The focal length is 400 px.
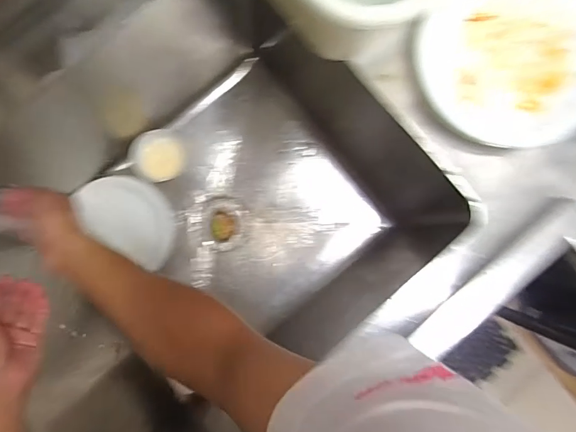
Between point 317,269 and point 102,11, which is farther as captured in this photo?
point 317,269

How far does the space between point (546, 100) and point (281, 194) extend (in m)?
0.51

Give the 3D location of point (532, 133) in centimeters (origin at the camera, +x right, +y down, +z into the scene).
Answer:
(30.7, -10.4, 50.9)

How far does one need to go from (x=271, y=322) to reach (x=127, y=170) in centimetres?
44.7

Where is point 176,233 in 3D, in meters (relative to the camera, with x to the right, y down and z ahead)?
(-0.246, 0.039, 0.877)

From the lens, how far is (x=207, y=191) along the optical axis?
2.895 ft

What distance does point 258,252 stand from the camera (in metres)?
0.89

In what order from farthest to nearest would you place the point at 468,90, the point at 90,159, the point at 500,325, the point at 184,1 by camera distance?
the point at 500,325 → the point at 90,159 → the point at 184,1 → the point at 468,90

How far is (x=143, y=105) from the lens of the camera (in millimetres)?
820

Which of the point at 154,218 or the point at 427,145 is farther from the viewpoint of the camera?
the point at 154,218

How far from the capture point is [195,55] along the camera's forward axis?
2.641 ft

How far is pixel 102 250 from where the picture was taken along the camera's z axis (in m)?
0.44

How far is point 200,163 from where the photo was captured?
875mm

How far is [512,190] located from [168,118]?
2.204 ft

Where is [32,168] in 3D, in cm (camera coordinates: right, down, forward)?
(-47.2, -8.8, 72.9)

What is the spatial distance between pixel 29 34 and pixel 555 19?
687mm

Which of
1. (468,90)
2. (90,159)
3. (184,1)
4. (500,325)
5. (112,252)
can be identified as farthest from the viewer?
(500,325)

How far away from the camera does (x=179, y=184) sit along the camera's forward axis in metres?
0.87

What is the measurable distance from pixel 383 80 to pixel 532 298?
0.83m

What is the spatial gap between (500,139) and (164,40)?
61.6cm

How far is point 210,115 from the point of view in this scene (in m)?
0.86

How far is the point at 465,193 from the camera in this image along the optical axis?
524 millimetres

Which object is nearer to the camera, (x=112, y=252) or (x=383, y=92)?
(x=112, y=252)
